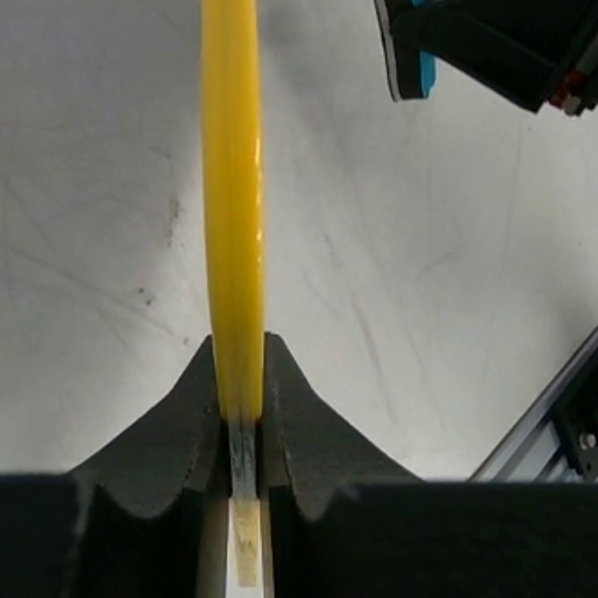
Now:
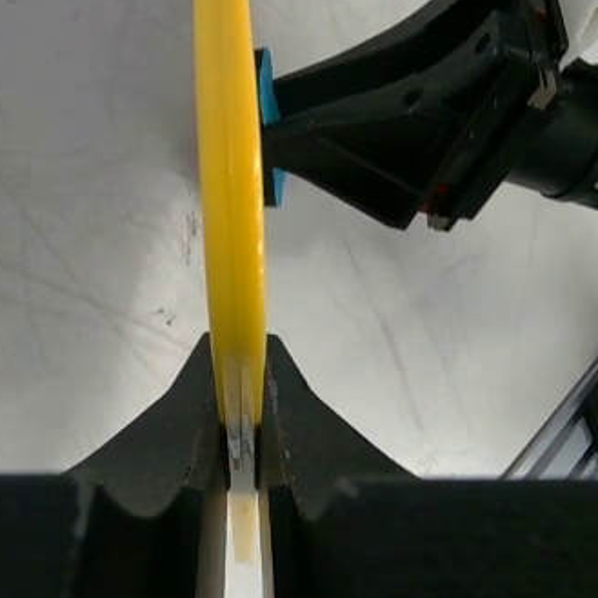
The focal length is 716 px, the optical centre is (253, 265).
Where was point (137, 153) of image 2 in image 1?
[122, 132]
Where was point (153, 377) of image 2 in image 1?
[131, 357]
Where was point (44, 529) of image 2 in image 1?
on the gripper
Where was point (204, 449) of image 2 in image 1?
on the gripper
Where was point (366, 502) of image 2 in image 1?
on the gripper
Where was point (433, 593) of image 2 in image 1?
on the gripper
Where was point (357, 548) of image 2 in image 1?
on the gripper
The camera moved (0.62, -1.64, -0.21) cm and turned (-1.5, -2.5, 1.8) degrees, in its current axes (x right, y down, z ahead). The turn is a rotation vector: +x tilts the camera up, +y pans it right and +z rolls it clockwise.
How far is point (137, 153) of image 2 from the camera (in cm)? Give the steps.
Match in image 1: (122, 132)
Lens distortion: small
Without the rotation = (122, 132) rotated by (1.5, 2.5, -1.8) degrees = (149, 117)
Parallax in y = 117 - 153 = -36 px
Pixels from centre = 117 - 265 = -148 px
Depth = (focal length · move down - pixels from centre · move ahead) / parallax = (716 · (-1.64) - (-148) · (-0.21)) / (-36) = (-1174.24 - 31.08) / (-36) = -1205.32 / (-36) = 33.5 cm
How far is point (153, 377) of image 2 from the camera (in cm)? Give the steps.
Match in image 1: (131, 357)
Lens distortion: small
Without the rotation = (131, 357) rotated by (1.5, 2.5, -1.8) degrees = (166, 341)
Parallax in y = 341 - 377 = -36 px
Pixels from centre = 341 - 265 = 76 px
Depth = (focal length · move down - pixels from centre · move ahead) / parallax = (716 · (-1.64) - 76 · (-0.21)) / (-36) = (-1174.24 - (-15.96)) / (-36) = -1158.28 / (-36) = 32.2 cm
